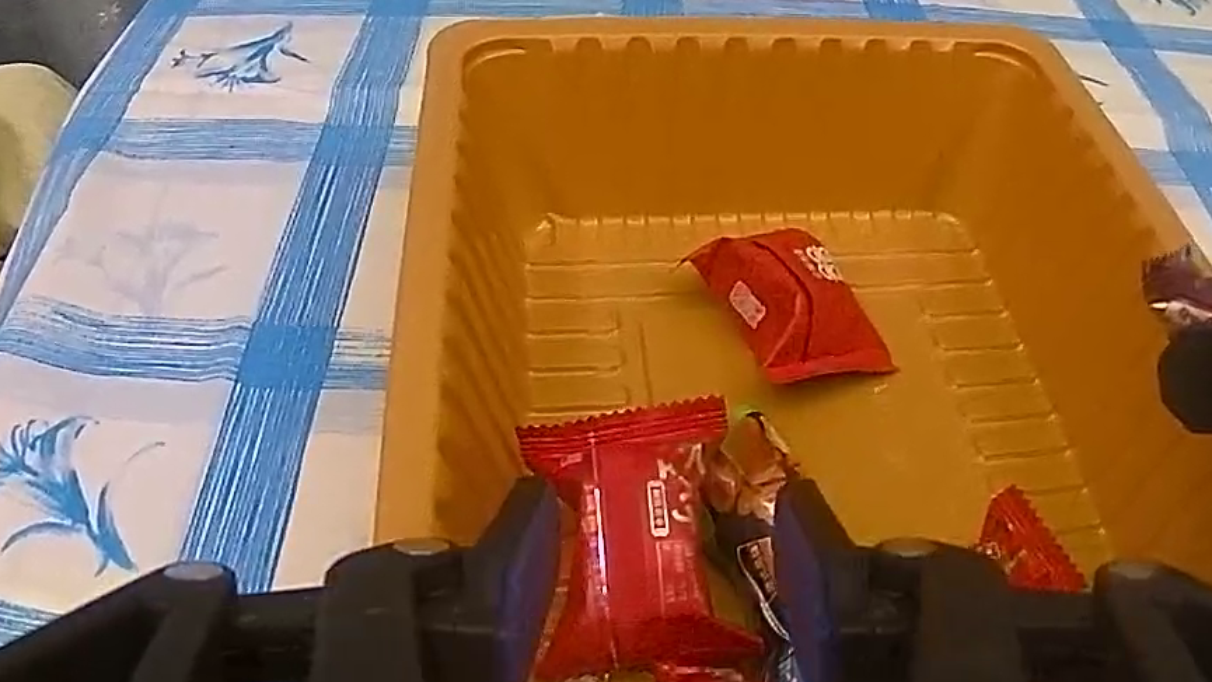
Horizontal move in the image needed to bring the flat red pouch to the ribbed orange plastic tray located at (1093,146): right.
The way the flat red pouch must go, vertically in the frame, to land at the ribbed orange plastic tray located at (1093,146) is up.
